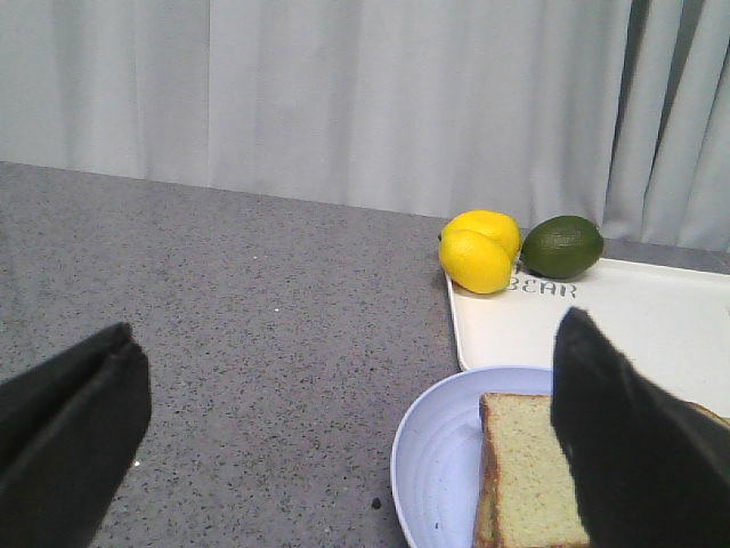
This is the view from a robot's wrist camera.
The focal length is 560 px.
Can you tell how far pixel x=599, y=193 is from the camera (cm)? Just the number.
72
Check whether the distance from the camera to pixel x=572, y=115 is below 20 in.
no
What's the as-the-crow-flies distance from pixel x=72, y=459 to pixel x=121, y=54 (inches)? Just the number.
28
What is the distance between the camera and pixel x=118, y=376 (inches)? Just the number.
3
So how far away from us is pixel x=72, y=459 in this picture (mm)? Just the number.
74
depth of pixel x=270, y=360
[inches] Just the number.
17
